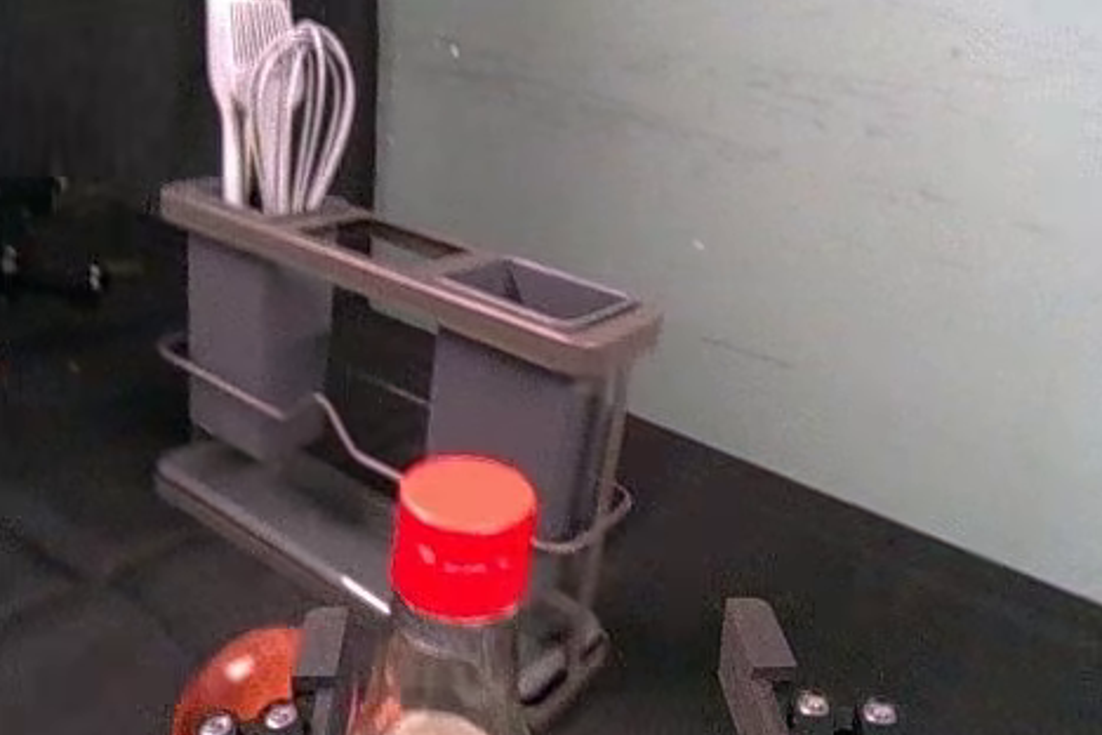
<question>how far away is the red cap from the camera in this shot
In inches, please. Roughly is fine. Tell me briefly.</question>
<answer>8 inches, roughly.</answer>
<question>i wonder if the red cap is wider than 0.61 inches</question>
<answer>yes</answer>
